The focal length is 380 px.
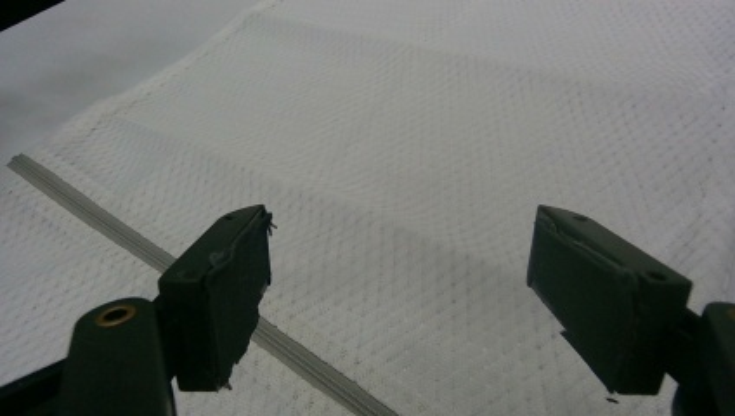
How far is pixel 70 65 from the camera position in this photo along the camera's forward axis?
1.126ft

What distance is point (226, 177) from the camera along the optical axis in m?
0.23

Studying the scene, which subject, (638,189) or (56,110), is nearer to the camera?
(638,189)

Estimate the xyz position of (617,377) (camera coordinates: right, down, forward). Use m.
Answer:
(0.049, 0.033, 0.073)

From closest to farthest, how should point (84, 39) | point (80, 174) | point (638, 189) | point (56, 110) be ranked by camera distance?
point (638, 189) → point (80, 174) → point (56, 110) → point (84, 39)

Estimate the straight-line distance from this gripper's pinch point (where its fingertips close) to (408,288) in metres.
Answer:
0.07

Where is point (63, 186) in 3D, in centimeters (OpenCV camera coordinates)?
(-20.0, -1.4, 24.6)

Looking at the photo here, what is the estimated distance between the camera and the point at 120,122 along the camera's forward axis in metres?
0.28

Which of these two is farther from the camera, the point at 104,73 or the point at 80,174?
the point at 104,73

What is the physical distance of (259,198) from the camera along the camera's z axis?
0.22 meters

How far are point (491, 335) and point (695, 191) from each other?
13.3cm

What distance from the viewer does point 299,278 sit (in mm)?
187

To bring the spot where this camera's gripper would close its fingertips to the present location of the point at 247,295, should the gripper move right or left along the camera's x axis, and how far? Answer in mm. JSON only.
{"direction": "left", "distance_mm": 35}

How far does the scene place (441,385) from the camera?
0.498ft

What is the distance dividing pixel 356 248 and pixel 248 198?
2.94 inches

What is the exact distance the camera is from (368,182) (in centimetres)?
21.9

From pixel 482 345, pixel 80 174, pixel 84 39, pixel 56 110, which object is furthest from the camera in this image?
pixel 84 39

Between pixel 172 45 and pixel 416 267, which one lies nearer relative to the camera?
pixel 416 267

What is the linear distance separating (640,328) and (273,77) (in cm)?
28.8

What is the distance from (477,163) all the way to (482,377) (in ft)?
0.38

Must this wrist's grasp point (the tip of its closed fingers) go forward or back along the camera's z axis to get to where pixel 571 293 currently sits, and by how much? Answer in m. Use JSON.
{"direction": "back", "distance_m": 0.028}

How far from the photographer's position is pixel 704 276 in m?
0.17

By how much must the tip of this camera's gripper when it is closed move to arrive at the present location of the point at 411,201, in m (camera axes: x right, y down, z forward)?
(0.016, -0.010, 0.095)

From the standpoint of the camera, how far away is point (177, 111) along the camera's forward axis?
0.28 metres

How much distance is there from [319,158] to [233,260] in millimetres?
165

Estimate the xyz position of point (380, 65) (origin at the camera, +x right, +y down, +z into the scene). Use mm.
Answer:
(10, -109, 288)

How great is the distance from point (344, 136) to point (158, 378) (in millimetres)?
207
